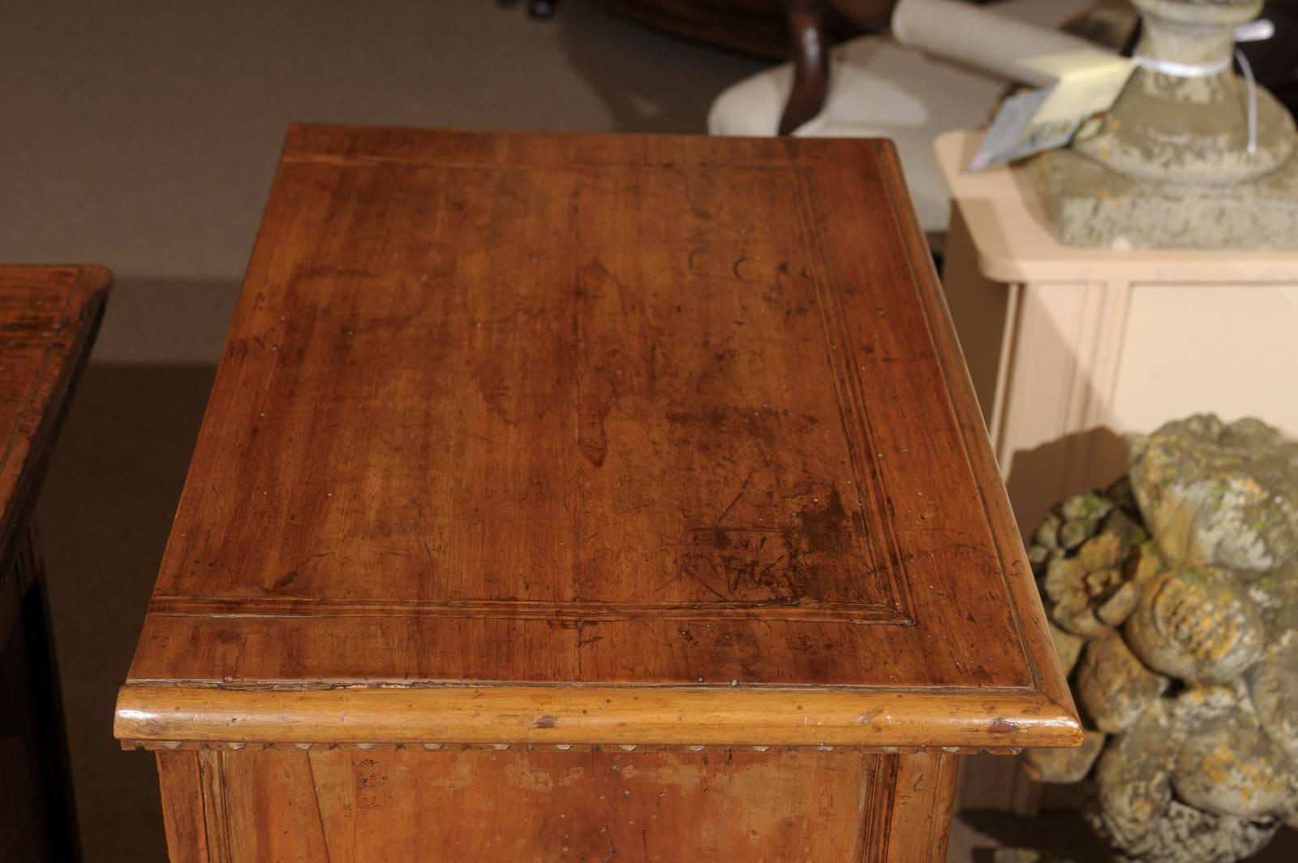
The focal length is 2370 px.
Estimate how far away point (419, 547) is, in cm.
125.3
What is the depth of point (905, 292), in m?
1.469
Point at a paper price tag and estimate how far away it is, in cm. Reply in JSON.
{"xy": [1055, 105], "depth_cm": 177.2}
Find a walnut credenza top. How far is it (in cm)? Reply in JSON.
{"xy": [590, 464], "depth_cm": 131.3}
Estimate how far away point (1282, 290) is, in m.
1.809
